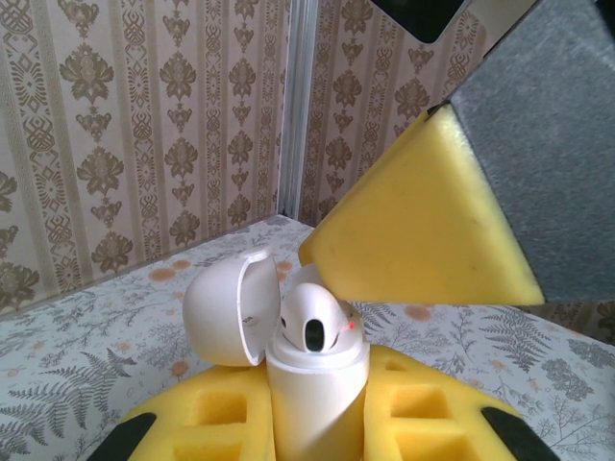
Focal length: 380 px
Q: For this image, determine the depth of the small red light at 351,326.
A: ~7.4 centimetres.
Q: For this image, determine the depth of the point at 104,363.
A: ~42.8 centimetres.
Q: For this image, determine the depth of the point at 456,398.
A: ~6.4 centimetres.
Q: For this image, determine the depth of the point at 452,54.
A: ~62.8 centimetres.
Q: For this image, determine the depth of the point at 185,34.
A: ~59.1 centimetres.
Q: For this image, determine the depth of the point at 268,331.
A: ~7.8 centimetres.
